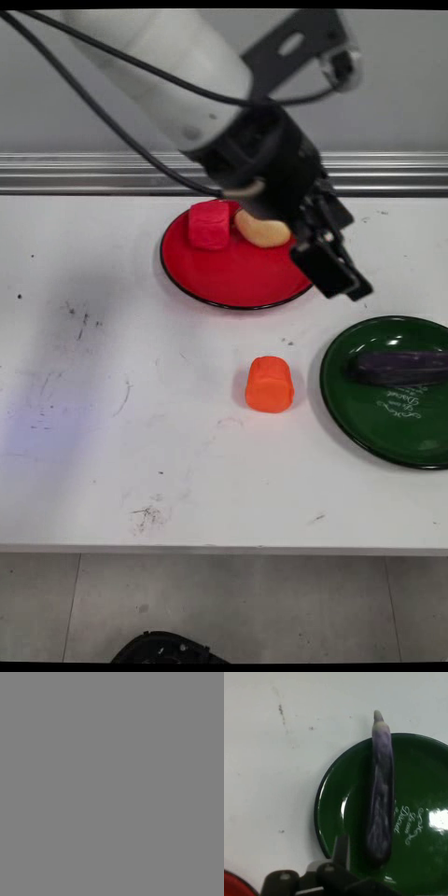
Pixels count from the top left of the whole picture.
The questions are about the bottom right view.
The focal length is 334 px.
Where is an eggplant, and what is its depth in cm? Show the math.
Position in the image: (381, 795)
Edge pixels: (377, 863), (386, 723)
Size in the image = √((386 - 377)² + (863 - 723)²) = 140 px
True size ≈ 17.8 cm
Depth = focal length × true size / size in the image = 334 × 17.8 / 140 = 42.5 cm
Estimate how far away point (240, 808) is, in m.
0.451
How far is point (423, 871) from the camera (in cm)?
40.7
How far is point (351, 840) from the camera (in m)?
0.424
